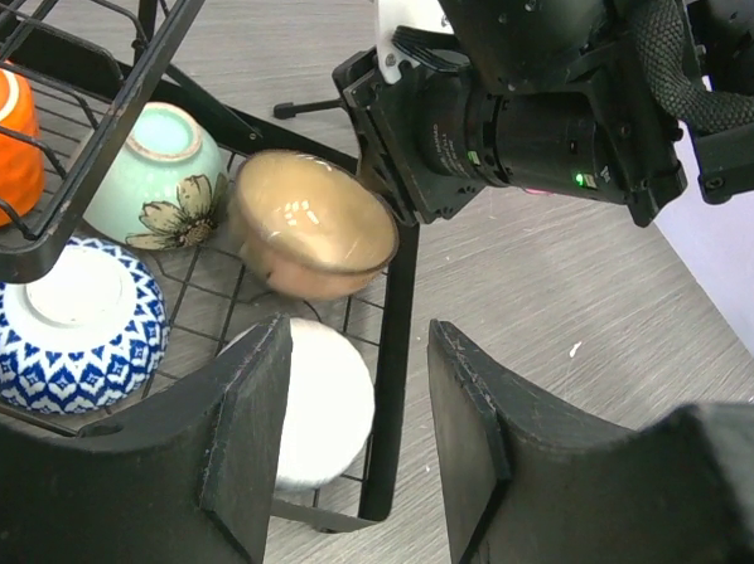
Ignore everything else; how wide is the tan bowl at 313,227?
12.2 cm

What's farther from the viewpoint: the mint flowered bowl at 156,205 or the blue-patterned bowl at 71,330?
the mint flowered bowl

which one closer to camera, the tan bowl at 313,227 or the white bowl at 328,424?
the white bowl

